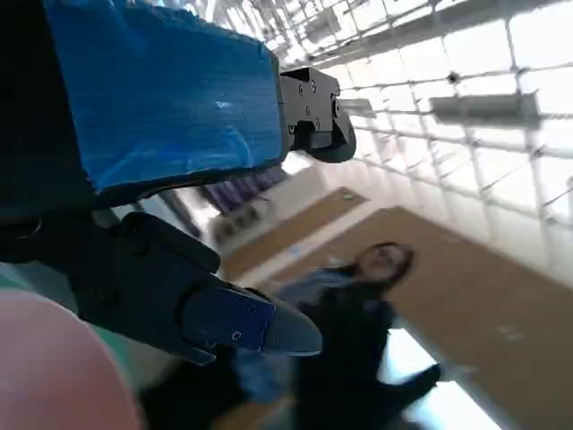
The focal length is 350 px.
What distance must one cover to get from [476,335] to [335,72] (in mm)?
3397

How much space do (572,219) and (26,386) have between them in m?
2.94

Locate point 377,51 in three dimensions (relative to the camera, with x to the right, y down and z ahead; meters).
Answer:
(0.906, -1.632, 3.439)

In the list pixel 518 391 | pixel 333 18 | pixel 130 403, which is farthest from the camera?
pixel 333 18

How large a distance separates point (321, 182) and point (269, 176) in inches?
135.35

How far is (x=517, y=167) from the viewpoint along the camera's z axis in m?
2.56

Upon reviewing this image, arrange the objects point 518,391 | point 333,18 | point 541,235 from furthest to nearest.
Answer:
point 333,18, point 541,235, point 518,391

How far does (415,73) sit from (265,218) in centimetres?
248.1

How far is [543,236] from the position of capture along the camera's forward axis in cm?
242.8

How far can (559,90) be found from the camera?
208.0cm

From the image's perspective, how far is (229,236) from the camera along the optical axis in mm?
4625

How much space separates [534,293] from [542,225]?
63.7cm

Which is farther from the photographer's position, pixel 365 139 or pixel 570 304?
pixel 365 139

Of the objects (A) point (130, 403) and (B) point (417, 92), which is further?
(B) point (417, 92)

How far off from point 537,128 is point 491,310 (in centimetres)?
123.3

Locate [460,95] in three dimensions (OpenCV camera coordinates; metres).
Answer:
(1.387, -0.964, 2.757)

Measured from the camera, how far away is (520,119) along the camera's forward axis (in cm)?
237.4

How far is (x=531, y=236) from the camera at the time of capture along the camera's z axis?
2.48 metres

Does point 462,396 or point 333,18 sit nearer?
point 462,396

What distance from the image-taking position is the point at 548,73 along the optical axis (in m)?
2.09

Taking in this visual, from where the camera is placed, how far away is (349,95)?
4245 millimetres

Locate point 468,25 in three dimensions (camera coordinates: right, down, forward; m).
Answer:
(1.279, -1.337, 2.425)

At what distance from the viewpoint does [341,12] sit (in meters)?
3.63
